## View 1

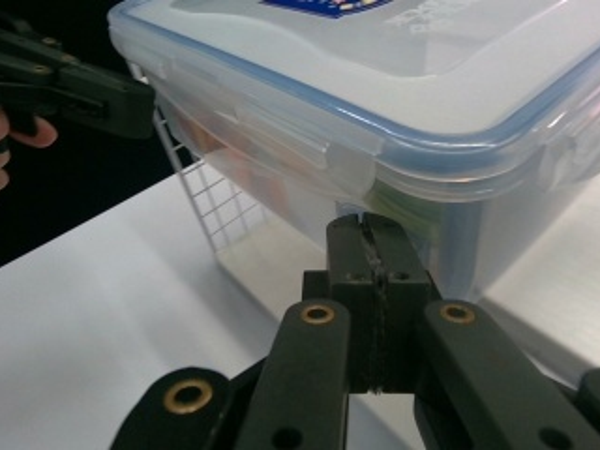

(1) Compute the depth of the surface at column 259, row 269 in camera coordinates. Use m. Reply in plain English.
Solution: I'd estimate 0.405 m.
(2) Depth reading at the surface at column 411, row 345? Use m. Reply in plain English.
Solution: Roughly 0.077 m.
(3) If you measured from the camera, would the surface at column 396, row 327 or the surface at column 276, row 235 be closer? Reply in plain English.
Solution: That's the surface at column 396, row 327.
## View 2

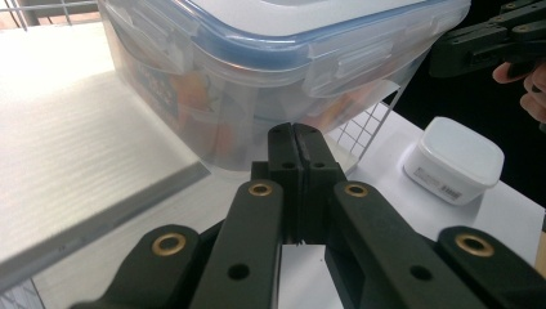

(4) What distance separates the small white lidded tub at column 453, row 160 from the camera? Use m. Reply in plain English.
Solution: I'd estimate 0.395 m.
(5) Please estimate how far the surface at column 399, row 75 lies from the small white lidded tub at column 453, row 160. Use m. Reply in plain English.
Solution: Around 0.261 m, point to point.
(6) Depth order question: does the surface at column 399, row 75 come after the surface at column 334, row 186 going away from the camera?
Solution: Yes
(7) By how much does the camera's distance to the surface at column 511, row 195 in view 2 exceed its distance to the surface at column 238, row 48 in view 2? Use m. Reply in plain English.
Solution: 0.382 m behind.
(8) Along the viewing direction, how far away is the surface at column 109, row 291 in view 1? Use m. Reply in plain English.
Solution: It's roughly 0.439 m from the lens.
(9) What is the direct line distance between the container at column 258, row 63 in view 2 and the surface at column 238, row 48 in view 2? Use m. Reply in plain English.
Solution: That's roughly 0.007 m.
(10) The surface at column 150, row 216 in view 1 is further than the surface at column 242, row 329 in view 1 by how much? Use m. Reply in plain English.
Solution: Approximately 0.143 m.
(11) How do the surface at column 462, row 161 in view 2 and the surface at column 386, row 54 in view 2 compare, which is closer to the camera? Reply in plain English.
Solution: Should be the surface at column 386, row 54 in view 2.
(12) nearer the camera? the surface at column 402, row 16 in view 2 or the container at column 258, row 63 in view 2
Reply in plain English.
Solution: That's the container at column 258, row 63 in view 2.
